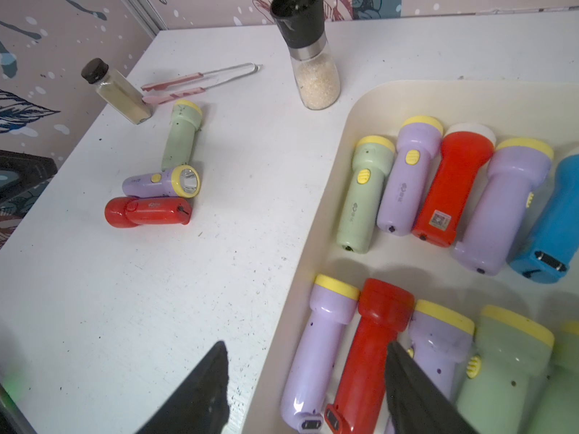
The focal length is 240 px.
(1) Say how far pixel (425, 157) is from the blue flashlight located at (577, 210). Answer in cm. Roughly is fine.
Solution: 12 centimeters.
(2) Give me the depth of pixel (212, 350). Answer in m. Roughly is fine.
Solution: 0.09 meters.
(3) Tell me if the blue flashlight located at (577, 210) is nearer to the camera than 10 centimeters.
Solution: No.
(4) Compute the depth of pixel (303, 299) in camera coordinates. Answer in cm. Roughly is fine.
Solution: 23 centimeters.
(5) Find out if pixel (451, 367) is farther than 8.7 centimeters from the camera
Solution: Yes.
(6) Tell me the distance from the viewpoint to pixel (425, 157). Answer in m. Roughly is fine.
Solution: 0.24 meters.
